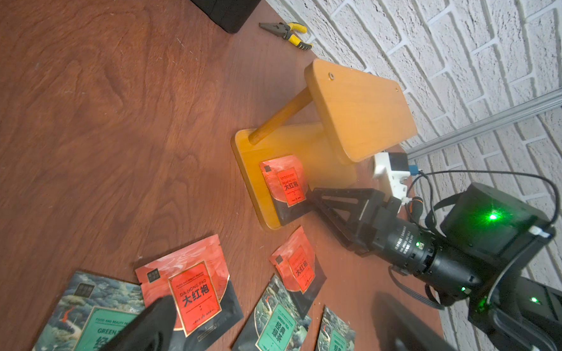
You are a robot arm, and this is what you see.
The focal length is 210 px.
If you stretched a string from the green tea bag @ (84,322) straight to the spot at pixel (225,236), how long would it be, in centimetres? 12.9 cm
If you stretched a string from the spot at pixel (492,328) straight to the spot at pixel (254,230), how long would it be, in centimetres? 28.5 cm
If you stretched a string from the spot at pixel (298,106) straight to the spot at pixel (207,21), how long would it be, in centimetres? 22.4 cm
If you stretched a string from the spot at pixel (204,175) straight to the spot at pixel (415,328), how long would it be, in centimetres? 23.0 cm
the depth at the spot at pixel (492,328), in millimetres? 235 mm
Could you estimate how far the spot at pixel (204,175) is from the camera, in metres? 0.251 m
